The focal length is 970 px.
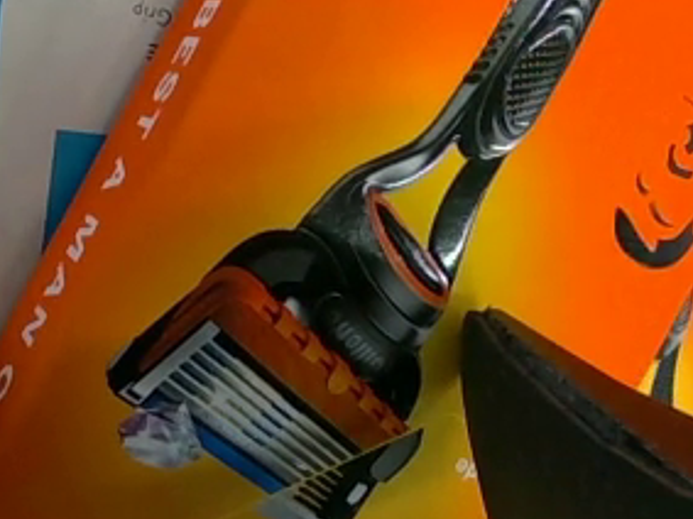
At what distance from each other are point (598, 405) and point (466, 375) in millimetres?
45

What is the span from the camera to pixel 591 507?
0.334ft

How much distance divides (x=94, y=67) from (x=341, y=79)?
34 millimetres

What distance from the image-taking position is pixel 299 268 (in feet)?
0.435

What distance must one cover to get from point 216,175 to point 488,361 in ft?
0.151

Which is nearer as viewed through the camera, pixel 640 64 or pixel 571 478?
pixel 571 478

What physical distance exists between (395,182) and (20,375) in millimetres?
57

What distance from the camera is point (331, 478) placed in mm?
143

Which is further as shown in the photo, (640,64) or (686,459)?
(640,64)

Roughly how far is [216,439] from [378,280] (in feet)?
0.105

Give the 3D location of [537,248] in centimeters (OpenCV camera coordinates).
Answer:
(2.9, -0.2, 15.2)

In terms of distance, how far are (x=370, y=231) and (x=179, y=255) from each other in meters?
0.028

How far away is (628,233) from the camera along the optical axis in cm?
16.1

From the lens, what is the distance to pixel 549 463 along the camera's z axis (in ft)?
0.373

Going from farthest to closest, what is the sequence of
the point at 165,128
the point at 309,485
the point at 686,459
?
1. the point at 309,485
2. the point at 165,128
3. the point at 686,459

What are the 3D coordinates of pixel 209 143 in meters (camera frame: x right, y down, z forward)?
(-0.018, -0.015, 0.122)

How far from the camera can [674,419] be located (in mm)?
104

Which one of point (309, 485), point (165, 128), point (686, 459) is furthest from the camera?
point (309, 485)

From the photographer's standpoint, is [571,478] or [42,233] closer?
[571,478]

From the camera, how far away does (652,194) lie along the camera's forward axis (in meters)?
0.162

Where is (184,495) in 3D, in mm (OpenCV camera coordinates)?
(-22, 32, 132)

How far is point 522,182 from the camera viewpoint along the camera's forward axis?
0.484ft

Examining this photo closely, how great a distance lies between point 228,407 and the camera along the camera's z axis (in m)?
0.132
